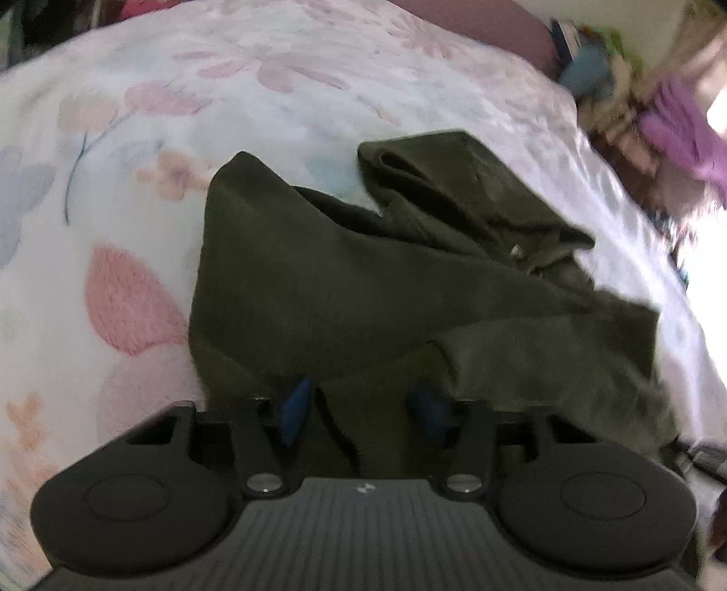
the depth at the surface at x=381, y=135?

About 43.3 cm from the camera.

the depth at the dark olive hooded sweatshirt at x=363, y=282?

About 20.3 cm from the camera.

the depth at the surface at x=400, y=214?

About 27.7 cm from the camera.

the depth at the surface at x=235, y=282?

About 17.1 cm from the camera.

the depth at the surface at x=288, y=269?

About 18.6 cm from the camera.

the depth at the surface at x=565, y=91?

About 117.5 cm from the camera.

